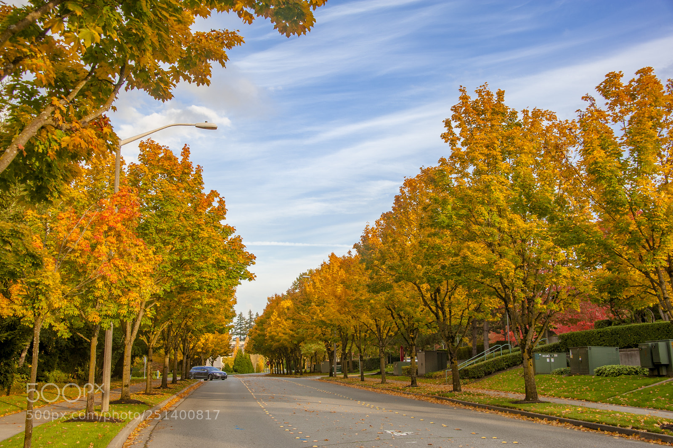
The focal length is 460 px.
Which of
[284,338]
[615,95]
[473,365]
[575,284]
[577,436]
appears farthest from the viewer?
[284,338]

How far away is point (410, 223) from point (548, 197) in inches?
402

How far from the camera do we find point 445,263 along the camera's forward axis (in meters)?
18.6

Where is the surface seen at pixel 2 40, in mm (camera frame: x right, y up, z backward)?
(-3257, 1787, -4441)

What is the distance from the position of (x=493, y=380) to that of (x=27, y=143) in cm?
2680

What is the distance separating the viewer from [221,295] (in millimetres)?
24516

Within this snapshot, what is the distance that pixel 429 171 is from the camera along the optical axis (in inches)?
907

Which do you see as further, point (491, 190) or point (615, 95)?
point (491, 190)

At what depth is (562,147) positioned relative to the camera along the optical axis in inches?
622

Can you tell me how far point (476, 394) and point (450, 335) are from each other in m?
3.17

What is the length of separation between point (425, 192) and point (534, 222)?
27.0 feet

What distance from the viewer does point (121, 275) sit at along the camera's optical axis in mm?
11703

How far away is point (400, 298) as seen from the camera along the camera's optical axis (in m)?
25.4

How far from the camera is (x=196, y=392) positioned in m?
27.9

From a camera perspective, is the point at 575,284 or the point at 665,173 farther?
the point at 575,284

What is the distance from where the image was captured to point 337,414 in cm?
1480

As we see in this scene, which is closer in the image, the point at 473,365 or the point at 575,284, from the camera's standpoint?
the point at 575,284

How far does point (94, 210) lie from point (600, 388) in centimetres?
1980

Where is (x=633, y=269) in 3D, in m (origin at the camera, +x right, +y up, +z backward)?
(8.56, -1.30, -13.12)

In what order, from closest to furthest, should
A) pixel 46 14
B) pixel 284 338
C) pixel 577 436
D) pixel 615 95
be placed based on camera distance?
pixel 46 14 < pixel 577 436 < pixel 615 95 < pixel 284 338

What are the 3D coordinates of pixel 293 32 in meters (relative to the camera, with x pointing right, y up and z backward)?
(-0.60, 2.66, -6.34)

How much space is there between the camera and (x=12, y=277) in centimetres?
719

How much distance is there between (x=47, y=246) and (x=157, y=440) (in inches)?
217
